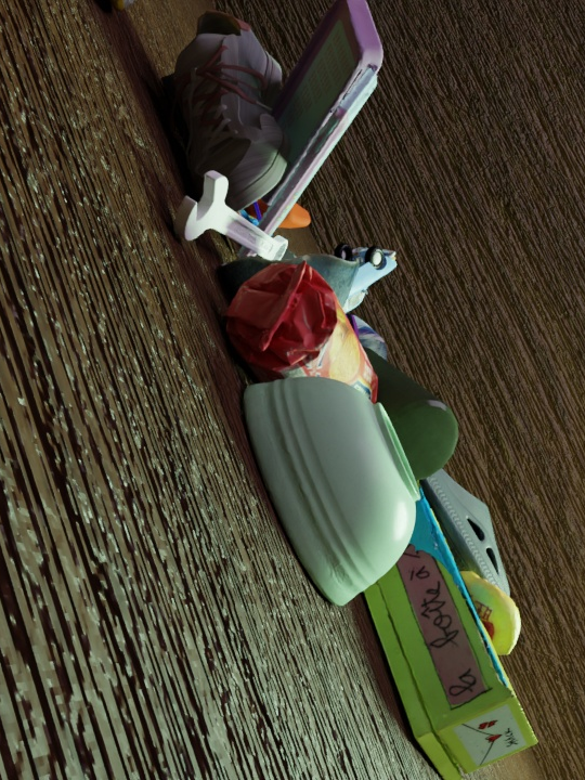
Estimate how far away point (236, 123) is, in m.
0.77
